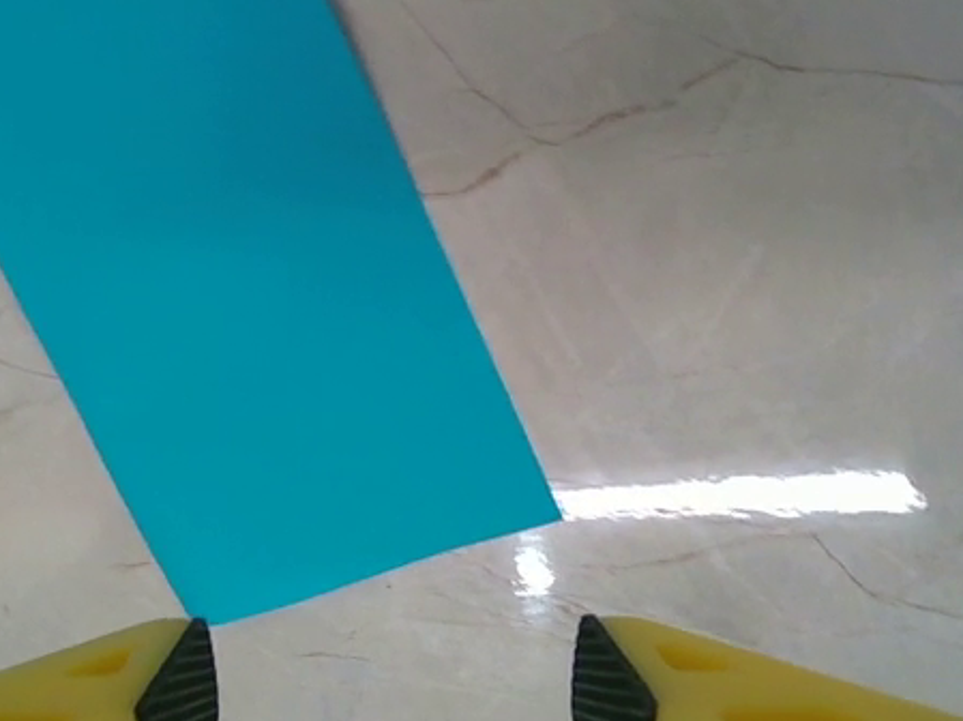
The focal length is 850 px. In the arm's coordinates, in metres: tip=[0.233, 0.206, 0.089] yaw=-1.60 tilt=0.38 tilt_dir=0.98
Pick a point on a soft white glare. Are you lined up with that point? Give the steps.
Soft white glare: at (831, 490)
Spot straight below the gripper: (521, 417)
Gap right in the picture ~ 0.057 m
Gap up in the picture ~ -0.008 m
Picture right, in the arm's axes = (cos(yaw), sin(yaw)) = (cos(-1.60), sin(-1.60)) = (-0.029, -1.000)
Picture up, in the arm's axes = (-sin(yaw), cos(yaw)) = (1.000, -0.029)
Move = gap right * picture right + gap up * picture up = 0.057 * (-0.029, -1.000) + (-0.008) * (1.000, -0.029) = (-0.010, -0.057) m
New position = tip + move = (0.233, 0.206) + (-0.010, -0.057) = (0.223, 0.149) m
Length of the move = sqrt((-0.010)**2 + (-0.057)**2) = 0.058 m
Lined up (within 0.02 m)? 0.058 >= 0.02, so no
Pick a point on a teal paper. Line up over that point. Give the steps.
Teal paper: at (101, 16)
Spot straight below the gripper: (521, 417)
Gap right in the picture ~ -0.088 m
Gap up in the picture ~ 0.079 m
Picture right, in the arm's axes = (cos(yaw), sin(yaw)) = (cos(-1.60), sin(-1.60)) = (-0.029, -1.000)
Picture up, in the arm's axes = (-sin(yaw), cos(yaw)) = (1.000, -0.029)
Move = gap right * picture right + gap up * picture up = -0.088 * (-0.029, -1.000) + 0.079 * (1.000, -0.029) = (0.082, 0.086) m
New position = tip + move = (0.233, 0.206) + (0.082, 0.086) = (0.315, 0.292) m
Length of the move = sqrt(0.082**2 + 0.086**2) = 0.119 m
Already lined up (within 0.02 m)? 0.119 >= 0.02, so no
